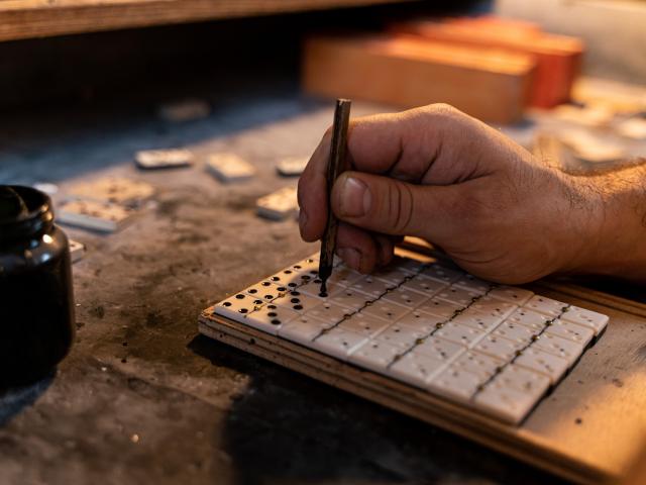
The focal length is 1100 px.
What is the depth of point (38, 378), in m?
0.496
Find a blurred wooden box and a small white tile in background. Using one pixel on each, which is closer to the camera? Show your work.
Blurred wooden box: pixel (420, 74), depth ≈ 102.2 cm
Small white tile in background: pixel (94, 215), depth ≈ 66.4 cm
Depths: 66.4 < 102.2
Closer to the camera: small white tile in background
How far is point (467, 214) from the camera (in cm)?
56.1
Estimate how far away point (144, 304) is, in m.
0.570
